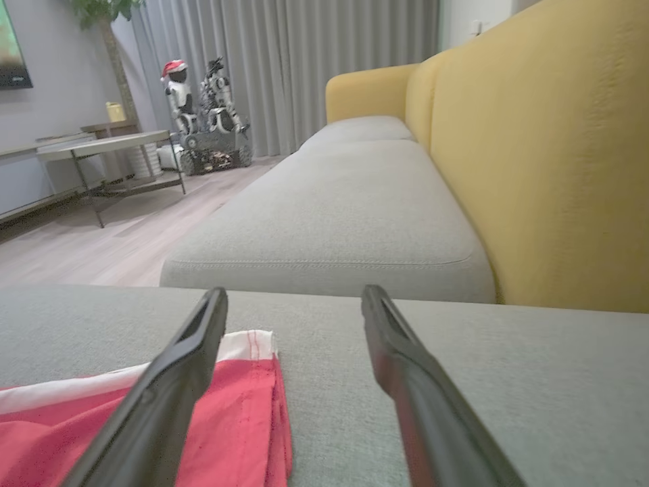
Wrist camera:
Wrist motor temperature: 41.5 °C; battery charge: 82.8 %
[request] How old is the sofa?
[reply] Can't tell from the photo.
[request] Which is at less depth: pixel 622,396 or pixel 120,421? Format: JSON
[reply] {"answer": "pixel 120,421"}
[request] I'd like to know the distance between pixel 120,421 and the low table @ 107,146. Report lengths in meters. No need to be exact. Format: JSON
[reply] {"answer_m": 2.2}
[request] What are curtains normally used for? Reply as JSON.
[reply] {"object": "curtains", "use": "covering windows to block light and give privacy"}
[request] Give me the range from the camera to the low table @ 107,146. Report lengths in meters. No need to be exact. Format: JSON
[reply] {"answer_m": 1.8}
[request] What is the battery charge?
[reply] 82.8 %
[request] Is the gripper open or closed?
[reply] Open.
